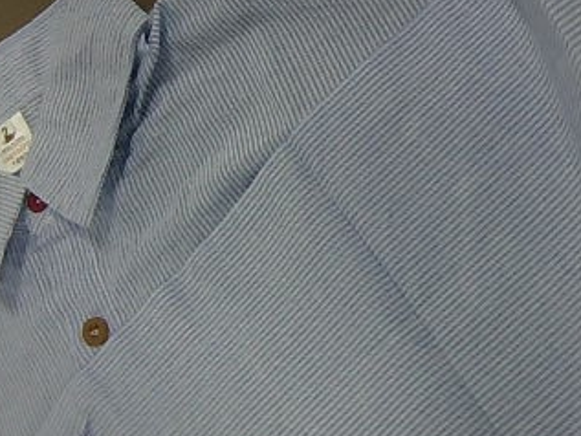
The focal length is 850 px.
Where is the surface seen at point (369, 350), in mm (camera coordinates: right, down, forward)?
(31, 52, 329)

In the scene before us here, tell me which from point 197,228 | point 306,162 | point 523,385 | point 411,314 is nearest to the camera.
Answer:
point 523,385

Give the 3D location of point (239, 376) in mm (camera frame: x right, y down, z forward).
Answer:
(-21, 65, 358)

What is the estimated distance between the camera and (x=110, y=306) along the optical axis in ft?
1.290

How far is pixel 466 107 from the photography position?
323mm

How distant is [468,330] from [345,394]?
5.6 cm

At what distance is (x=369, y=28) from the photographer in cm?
35.1

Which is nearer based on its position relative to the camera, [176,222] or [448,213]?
[448,213]

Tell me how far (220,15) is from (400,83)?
0.090 m

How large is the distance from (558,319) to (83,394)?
21.1cm

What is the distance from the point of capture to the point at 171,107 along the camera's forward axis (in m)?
0.385

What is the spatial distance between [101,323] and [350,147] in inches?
5.59

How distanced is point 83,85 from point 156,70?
3.6 cm

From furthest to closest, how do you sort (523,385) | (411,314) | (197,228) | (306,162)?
1. (197,228)
2. (306,162)
3. (411,314)
4. (523,385)

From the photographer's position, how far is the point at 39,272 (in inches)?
16.26

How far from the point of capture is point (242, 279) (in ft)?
1.193

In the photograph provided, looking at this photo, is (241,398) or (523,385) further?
(241,398)

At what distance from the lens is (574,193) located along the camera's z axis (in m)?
0.300

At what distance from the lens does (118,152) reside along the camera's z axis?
399mm

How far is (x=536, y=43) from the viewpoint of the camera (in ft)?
1.007

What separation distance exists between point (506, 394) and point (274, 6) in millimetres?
187

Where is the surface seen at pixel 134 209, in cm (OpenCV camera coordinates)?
(-6.9, -0.4, 39.3)

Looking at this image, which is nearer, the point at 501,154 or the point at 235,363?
the point at 501,154
